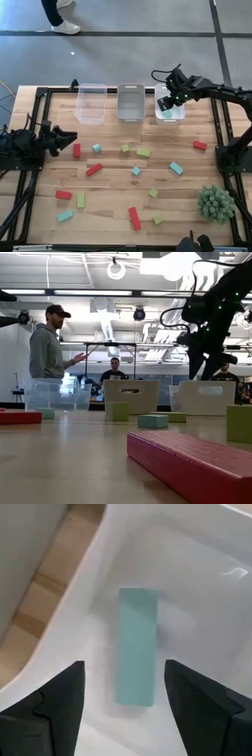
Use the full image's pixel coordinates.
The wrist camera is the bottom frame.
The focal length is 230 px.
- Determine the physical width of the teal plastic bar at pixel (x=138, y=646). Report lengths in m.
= 0.031
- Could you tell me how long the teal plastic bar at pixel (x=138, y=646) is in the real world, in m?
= 0.093
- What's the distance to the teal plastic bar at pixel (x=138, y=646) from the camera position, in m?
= 0.181
